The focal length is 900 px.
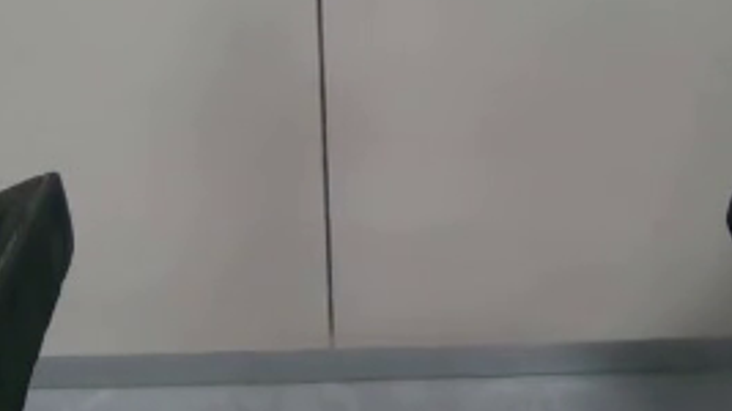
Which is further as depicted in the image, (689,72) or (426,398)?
(426,398)

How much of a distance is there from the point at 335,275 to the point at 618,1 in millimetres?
329

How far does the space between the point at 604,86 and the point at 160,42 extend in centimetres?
32.8

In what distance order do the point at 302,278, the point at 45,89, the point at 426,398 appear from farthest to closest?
the point at 426,398 → the point at 302,278 → the point at 45,89

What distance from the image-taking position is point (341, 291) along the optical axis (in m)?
0.812

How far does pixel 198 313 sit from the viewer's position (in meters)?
0.811

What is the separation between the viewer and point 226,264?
2.535 ft

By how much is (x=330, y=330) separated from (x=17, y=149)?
327 millimetres

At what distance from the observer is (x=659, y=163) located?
737 millimetres

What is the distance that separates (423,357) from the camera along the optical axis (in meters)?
0.968

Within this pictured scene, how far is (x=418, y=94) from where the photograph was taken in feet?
2.221

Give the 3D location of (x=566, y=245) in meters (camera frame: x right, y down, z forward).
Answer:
(0.172, 0.035, 0.792)

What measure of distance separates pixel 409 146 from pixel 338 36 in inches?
4.44

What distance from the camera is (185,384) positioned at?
0.959m

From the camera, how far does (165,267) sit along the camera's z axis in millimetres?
768

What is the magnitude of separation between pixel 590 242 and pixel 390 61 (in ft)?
0.863

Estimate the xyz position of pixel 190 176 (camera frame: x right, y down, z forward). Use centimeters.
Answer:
(-14.1, -2.2, 70.8)

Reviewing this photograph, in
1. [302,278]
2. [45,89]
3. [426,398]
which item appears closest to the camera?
[45,89]

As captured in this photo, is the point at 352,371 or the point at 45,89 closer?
the point at 45,89

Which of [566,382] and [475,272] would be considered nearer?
[475,272]

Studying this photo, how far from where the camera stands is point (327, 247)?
0.773m

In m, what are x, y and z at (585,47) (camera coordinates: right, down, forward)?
(0.157, -0.114, 0.661)

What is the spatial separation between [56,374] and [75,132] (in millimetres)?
372
